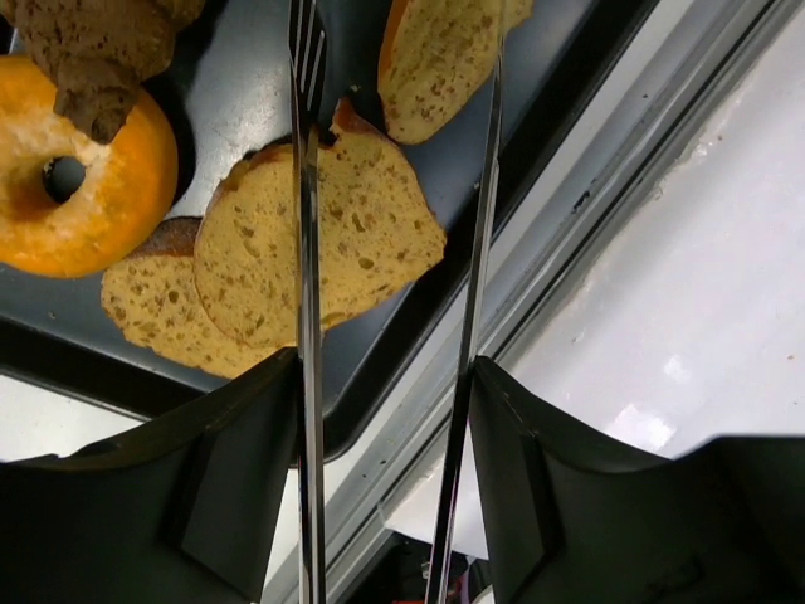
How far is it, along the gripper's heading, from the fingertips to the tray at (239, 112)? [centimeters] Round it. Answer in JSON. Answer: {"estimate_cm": 13}
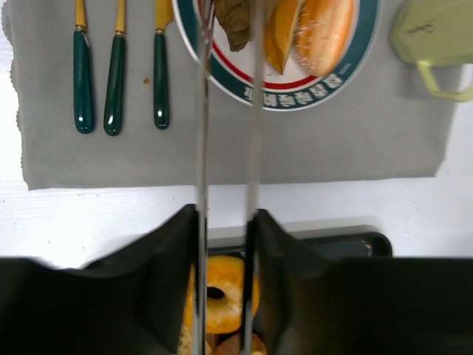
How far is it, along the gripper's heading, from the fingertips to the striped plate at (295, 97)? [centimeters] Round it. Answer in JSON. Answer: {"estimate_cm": 16}
